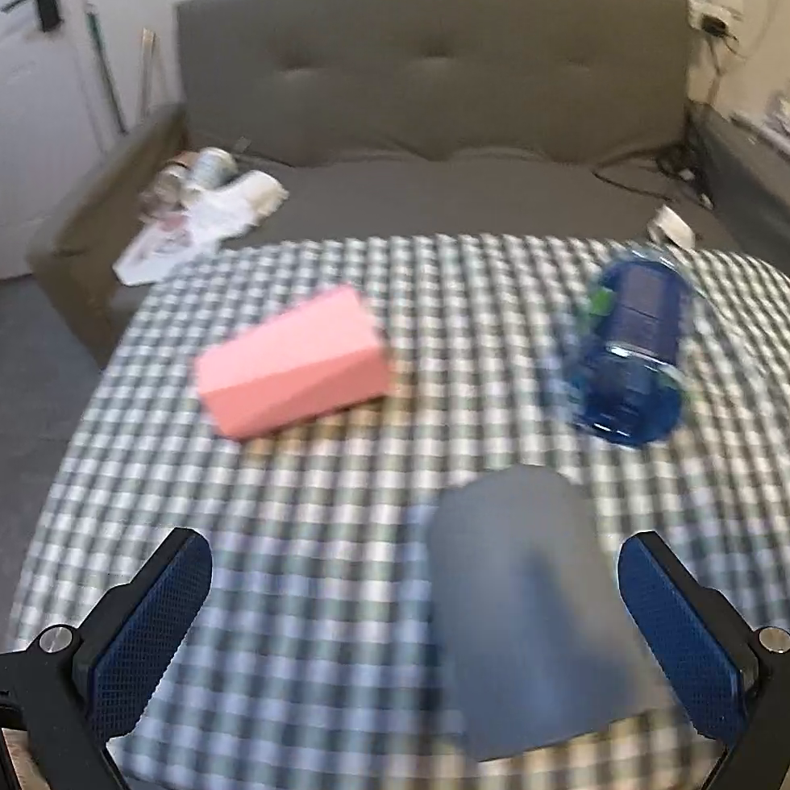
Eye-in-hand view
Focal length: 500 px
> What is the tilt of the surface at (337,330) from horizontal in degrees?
29
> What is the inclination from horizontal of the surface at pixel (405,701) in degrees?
0
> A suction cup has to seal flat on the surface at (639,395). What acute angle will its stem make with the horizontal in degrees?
4
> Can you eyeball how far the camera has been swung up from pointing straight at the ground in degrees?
41
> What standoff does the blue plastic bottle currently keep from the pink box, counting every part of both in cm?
9.1
